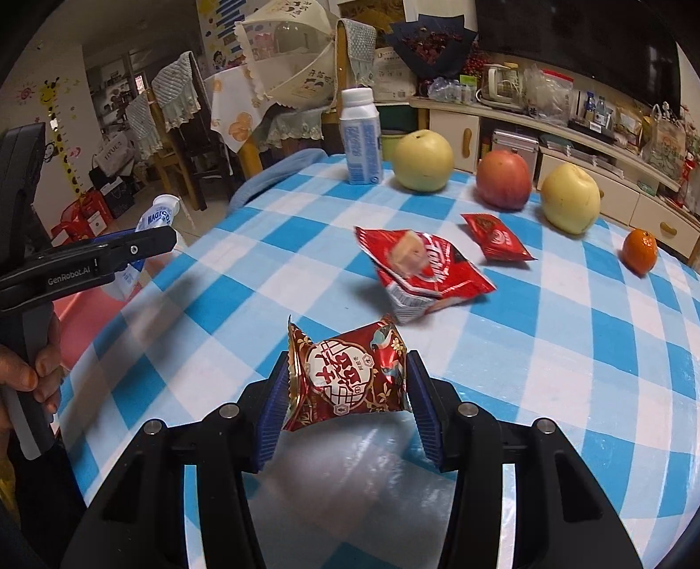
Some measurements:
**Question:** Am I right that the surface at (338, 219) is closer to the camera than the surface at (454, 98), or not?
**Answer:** Yes

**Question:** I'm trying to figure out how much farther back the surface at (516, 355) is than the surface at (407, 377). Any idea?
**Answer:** 5.0 cm

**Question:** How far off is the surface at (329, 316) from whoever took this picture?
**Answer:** 20.2 cm

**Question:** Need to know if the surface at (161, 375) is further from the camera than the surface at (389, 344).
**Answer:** Yes

